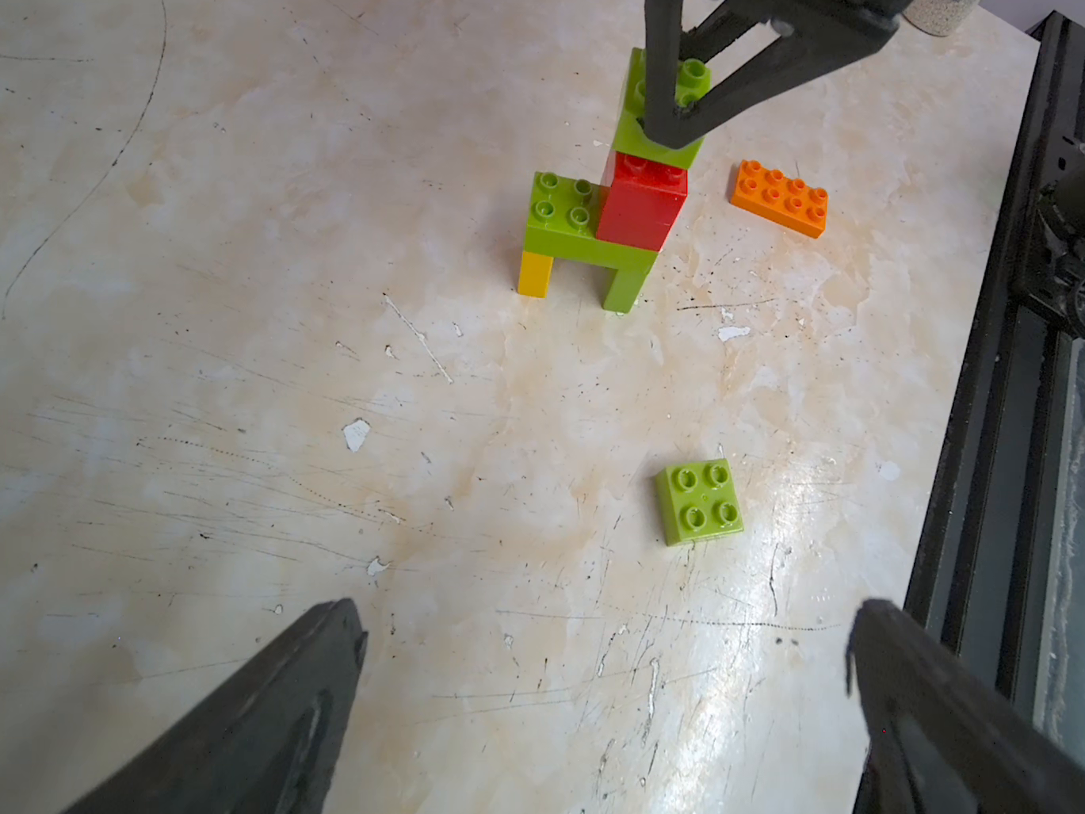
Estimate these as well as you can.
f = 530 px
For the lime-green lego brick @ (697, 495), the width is 3.5 cm.
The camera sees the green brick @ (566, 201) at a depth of 24.9 cm.
